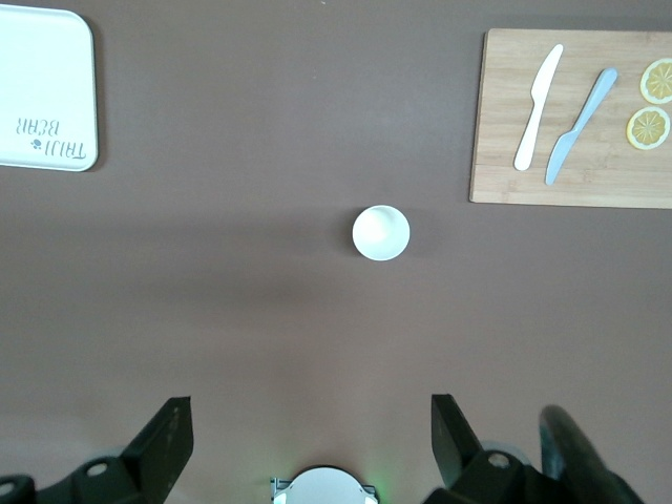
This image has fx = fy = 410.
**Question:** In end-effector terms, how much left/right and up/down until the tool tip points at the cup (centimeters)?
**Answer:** 7.7 centimetres to the right and 4.4 centimetres up

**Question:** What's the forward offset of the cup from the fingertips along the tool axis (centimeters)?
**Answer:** 42.5 centimetres

